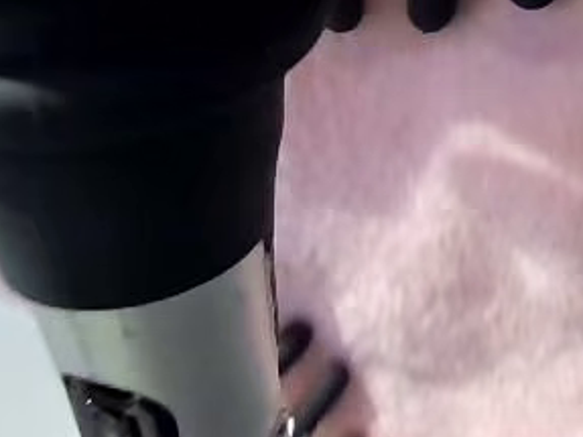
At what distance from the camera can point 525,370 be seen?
235 mm

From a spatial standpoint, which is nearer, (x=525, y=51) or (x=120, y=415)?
(x=120, y=415)

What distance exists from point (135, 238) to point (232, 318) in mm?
16

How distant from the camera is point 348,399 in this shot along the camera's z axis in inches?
10.26

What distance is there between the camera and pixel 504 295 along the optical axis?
22.3 cm

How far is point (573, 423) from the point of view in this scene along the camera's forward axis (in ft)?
0.776

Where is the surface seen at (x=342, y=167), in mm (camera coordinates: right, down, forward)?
(19, -19, 223)

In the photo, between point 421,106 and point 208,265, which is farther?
point 421,106

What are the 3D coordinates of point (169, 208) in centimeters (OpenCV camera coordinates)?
(-1.2, -0.1, 6.3)

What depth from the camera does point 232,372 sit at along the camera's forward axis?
7.9cm

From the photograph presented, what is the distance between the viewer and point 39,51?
5.2 centimetres

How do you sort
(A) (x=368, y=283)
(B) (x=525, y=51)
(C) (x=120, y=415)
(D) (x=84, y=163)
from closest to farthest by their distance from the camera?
(D) (x=84, y=163)
(C) (x=120, y=415)
(B) (x=525, y=51)
(A) (x=368, y=283)

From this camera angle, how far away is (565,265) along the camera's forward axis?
8.35 inches

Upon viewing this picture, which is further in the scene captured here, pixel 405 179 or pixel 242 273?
pixel 405 179

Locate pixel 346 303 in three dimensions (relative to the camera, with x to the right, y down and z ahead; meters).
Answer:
(0.022, 0.033, 0.245)

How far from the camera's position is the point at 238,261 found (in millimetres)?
71

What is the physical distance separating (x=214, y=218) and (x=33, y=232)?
0.058ft

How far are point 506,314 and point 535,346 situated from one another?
0.017 metres

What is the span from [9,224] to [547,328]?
0.204m

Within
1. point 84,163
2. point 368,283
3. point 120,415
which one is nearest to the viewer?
point 84,163

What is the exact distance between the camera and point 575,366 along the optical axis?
0.227 metres

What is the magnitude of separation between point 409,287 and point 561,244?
56 mm

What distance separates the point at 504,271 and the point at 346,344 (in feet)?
0.231
